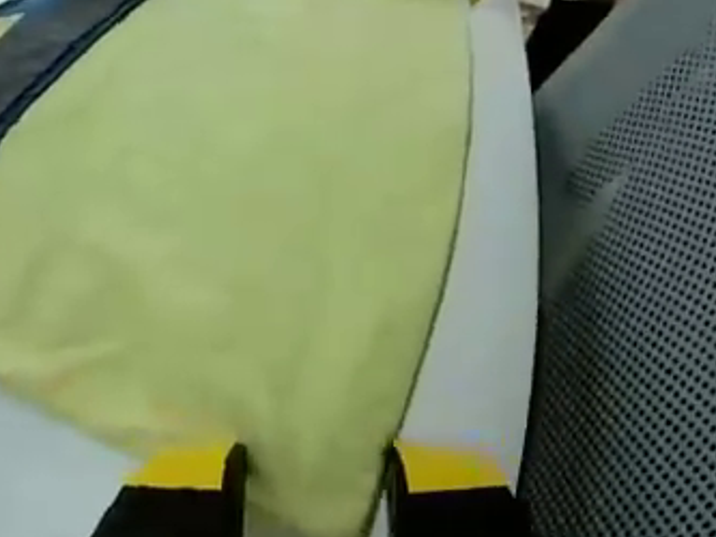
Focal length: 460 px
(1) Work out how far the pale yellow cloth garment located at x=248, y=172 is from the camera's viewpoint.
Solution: 18.1 cm.
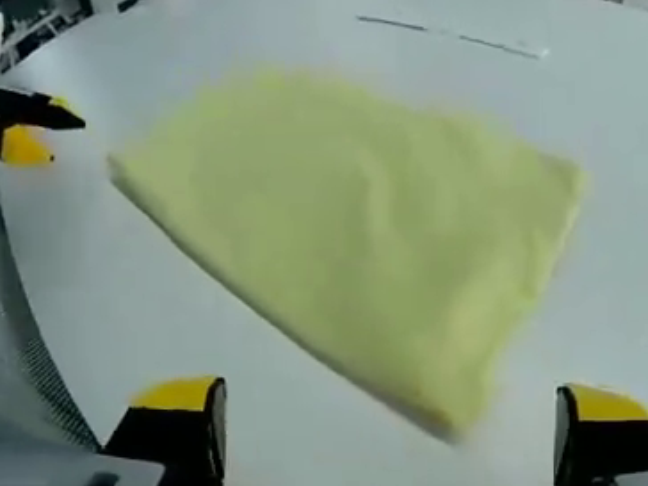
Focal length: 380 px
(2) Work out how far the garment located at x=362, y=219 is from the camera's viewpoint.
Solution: 24.9 cm.
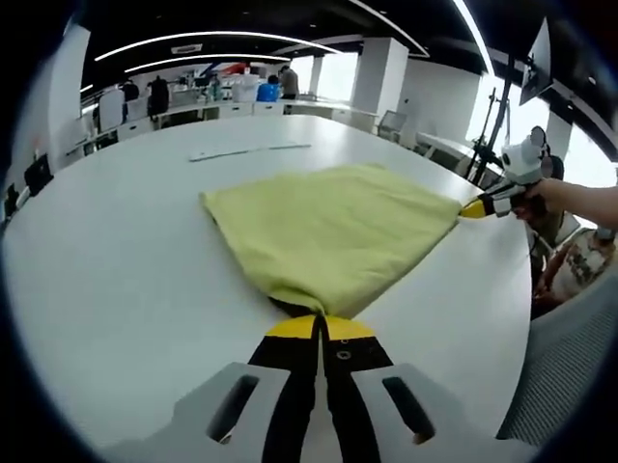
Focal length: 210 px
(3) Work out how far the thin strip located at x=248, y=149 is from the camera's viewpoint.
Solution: 41.9 cm.
